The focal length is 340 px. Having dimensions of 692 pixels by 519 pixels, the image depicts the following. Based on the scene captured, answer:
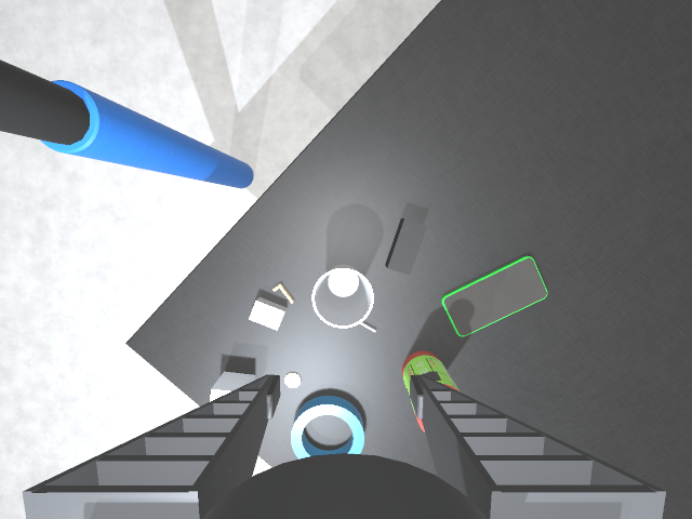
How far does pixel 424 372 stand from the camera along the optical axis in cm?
43.7

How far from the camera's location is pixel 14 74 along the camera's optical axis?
334 millimetres

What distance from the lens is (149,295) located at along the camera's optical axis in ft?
4.02

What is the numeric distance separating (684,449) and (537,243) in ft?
1.34

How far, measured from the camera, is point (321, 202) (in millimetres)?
466

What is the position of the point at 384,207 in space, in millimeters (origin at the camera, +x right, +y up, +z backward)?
(53, 73, -467)

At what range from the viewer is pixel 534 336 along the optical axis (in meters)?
0.49

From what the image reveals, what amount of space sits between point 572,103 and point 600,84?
0.04m

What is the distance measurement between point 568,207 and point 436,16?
309 mm

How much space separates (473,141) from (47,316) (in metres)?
1.53

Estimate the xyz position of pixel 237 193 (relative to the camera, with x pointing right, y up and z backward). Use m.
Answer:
(-0.378, 0.231, -1.171)

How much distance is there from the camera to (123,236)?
3.912ft

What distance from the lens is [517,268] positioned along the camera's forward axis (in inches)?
18.59

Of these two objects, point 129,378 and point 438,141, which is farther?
point 129,378

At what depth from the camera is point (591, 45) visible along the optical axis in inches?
17.22

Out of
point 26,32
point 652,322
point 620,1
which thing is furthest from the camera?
point 26,32

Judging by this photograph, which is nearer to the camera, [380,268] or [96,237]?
[380,268]
